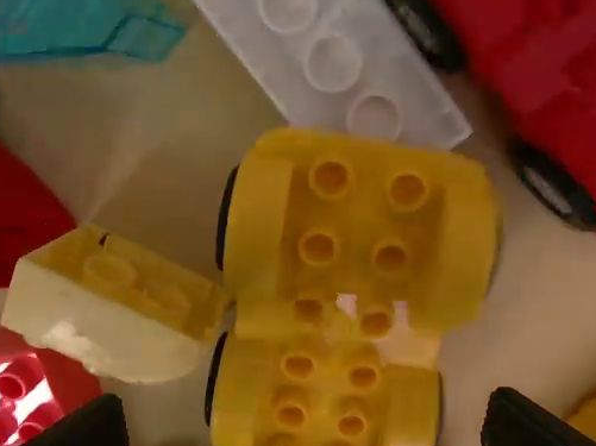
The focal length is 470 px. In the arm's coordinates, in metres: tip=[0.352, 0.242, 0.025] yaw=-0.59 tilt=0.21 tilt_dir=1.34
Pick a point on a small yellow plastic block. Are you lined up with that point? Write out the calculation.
Small yellow plastic block: at (96, 297)
Spot straight below the gripper: (312, 365)
Gap right in the picture ≈ -0.048 m
Gap up in the picture ≈ 0.020 m
Picture right, in the arm's axes = (cos(yaw), sin(yaw)) = (cos(-0.59), sin(-0.59)) = (0.831, -0.556)
Picture up, in the arm's axes = (-sin(yaw), cos(yaw)) = (0.556, 0.831)
Move = gap right × picture right + gap up × picture up = -0.048 × (0.831, -0.556) + 0.020 × (0.556, 0.831) = (-0.029, 0.043) m
Target = tip + move = (0.352, 0.242) + (-0.029, 0.043) = (0.323, 0.285) m
Distance to move = √((-0.029)² + 0.043²) = 0.052 m
Lined up (within 0.02 m)? 0.052 ≥ 0.02, so no
